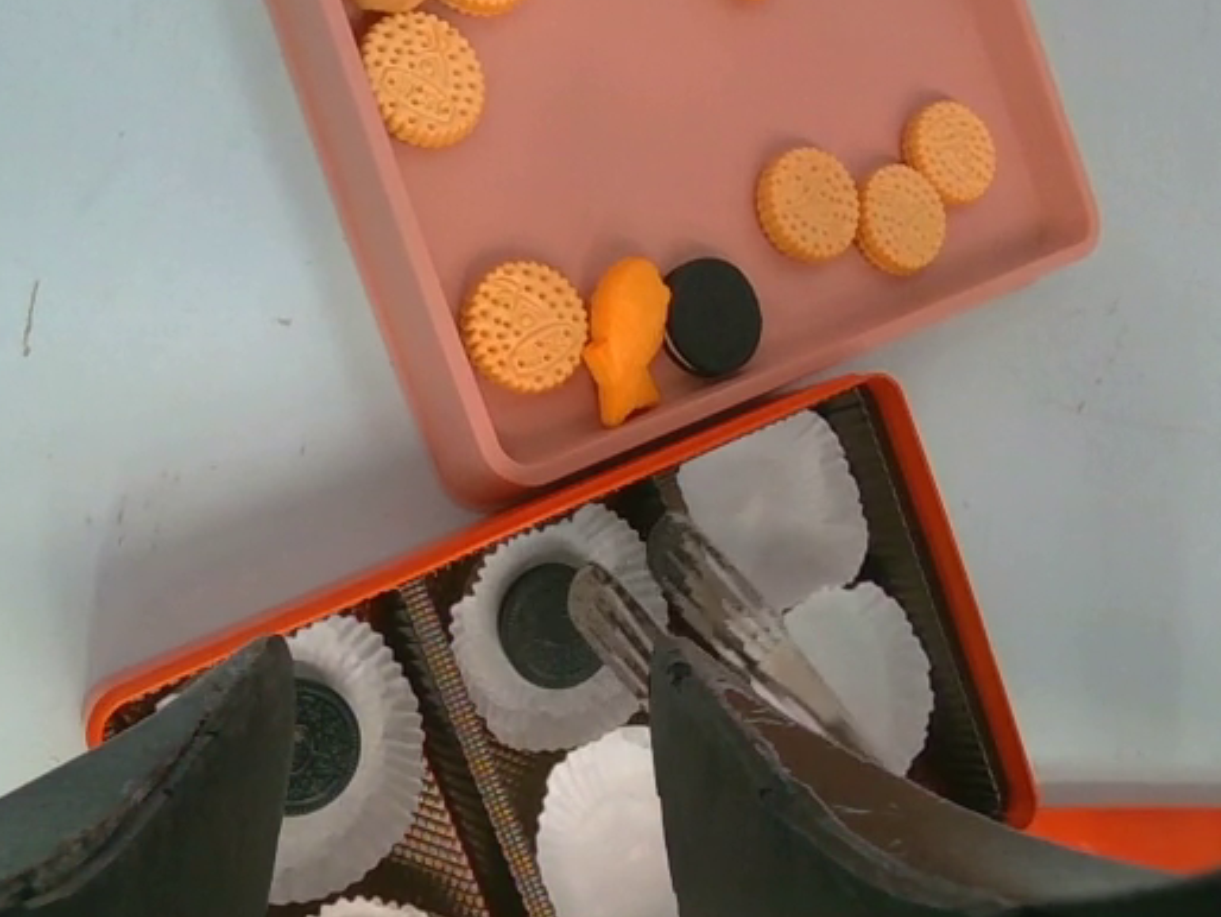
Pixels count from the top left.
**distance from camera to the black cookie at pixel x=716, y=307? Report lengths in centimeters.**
Somewhere near 40.1 cm.

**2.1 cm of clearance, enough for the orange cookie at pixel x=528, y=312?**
No

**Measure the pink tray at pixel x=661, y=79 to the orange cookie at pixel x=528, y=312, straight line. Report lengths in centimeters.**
Around 12.8 cm, point to point.

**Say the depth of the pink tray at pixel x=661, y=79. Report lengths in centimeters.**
The camera is 41.5 cm from the pink tray at pixel x=661, y=79.

